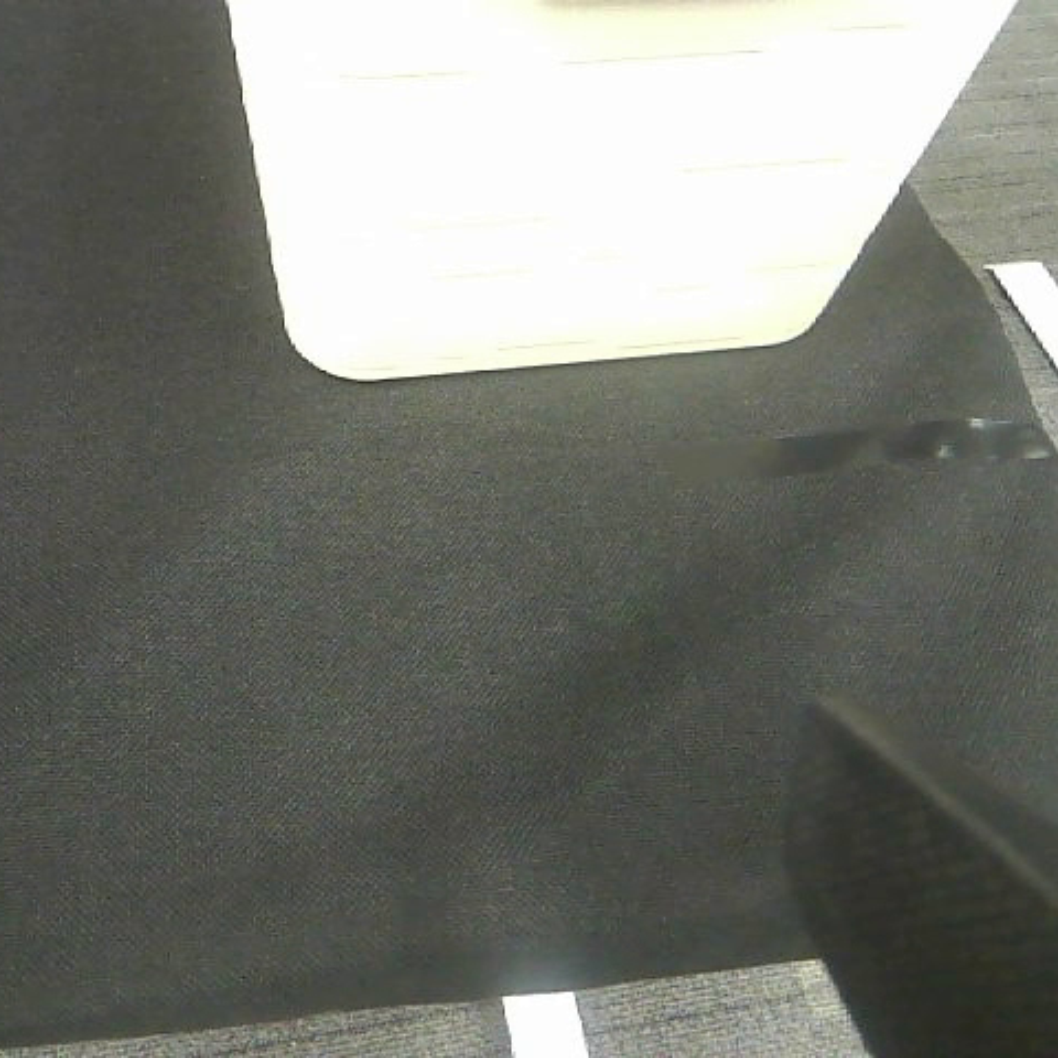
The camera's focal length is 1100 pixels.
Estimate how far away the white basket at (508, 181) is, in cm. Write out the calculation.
Physical span ≈ 20.5 cm
Edges: (263, 189), (895, 189)
Span in the image = 895 − 263 = 632 px
Depth = focal length × physical span ÷ span in the image = 1100 × 20.5 ÷ 632 = 35.7 cm
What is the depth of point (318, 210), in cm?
33.6
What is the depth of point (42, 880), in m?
0.318
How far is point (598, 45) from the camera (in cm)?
29.3
